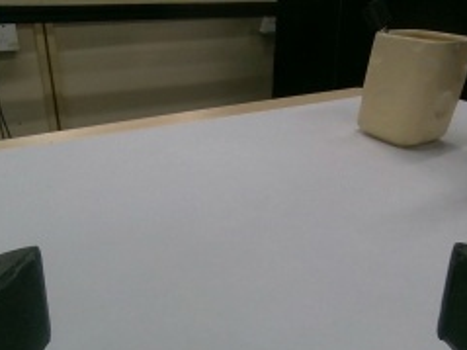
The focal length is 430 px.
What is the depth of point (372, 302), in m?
0.248
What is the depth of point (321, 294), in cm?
25.3
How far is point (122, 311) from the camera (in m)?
0.235
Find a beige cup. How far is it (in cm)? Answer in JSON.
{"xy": [415, 85], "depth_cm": 42.5}
